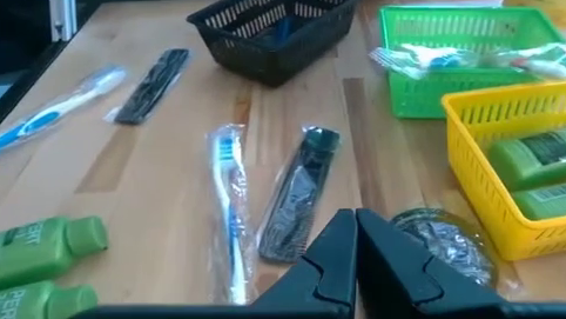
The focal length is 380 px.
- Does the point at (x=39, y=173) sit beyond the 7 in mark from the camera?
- Yes.
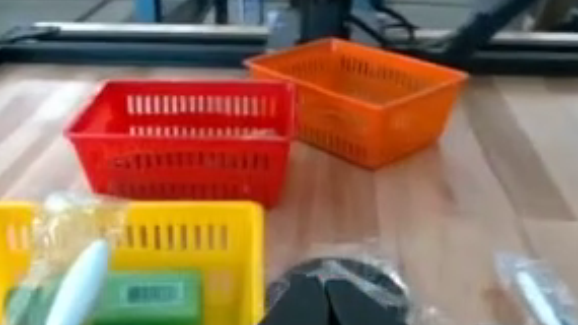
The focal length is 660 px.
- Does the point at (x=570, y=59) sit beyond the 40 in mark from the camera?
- No.
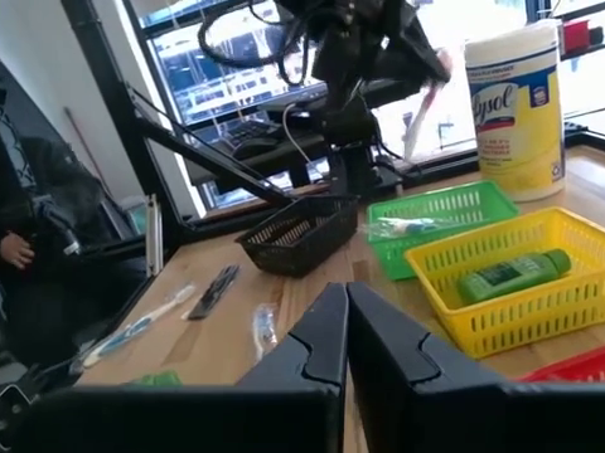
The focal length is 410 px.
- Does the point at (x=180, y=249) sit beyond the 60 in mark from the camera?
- No.
